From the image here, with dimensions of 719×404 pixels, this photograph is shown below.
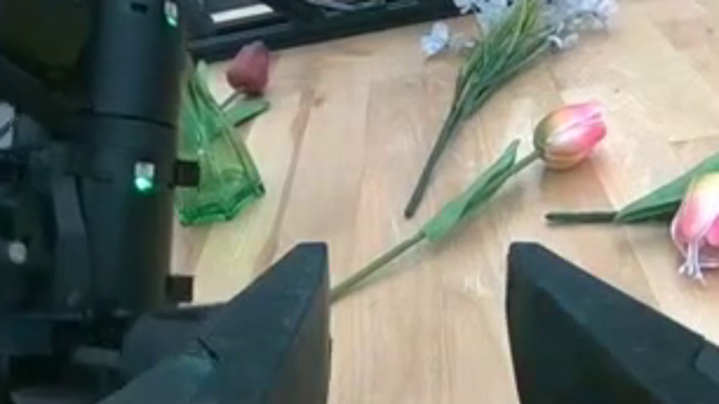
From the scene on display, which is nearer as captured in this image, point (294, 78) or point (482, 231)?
point (482, 231)

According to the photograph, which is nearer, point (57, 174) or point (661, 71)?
point (57, 174)

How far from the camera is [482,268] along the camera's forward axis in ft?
1.260

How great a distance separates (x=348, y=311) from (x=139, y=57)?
18.6 cm

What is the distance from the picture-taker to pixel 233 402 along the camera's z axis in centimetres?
6.2

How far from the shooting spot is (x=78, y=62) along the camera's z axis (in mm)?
227

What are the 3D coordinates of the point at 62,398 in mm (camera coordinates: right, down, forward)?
(-87, 57, 225)

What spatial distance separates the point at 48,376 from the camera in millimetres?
230

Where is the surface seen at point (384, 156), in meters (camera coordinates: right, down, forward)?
(0.017, -0.031, 0.510)

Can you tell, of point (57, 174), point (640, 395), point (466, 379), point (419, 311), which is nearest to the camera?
point (640, 395)

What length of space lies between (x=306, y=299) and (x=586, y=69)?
0.517 metres

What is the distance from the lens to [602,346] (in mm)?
76

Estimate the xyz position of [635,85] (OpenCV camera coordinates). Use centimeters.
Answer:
(19.1, -8.1, 51.9)

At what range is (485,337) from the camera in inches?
13.51

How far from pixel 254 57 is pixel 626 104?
0.319m

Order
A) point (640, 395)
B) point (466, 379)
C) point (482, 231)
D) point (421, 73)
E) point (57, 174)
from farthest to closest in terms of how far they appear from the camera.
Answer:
point (421, 73) → point (482, 231) → point (466, 379) → point (57, 174) → point (640, 395)

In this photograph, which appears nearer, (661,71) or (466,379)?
(466,379)

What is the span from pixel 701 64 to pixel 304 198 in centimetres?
29.3

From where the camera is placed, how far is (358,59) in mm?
684

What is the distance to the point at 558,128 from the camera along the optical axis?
434 mm

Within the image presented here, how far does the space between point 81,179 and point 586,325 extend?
183 millimetres

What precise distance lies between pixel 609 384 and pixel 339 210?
0.390 m

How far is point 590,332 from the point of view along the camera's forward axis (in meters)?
0.079
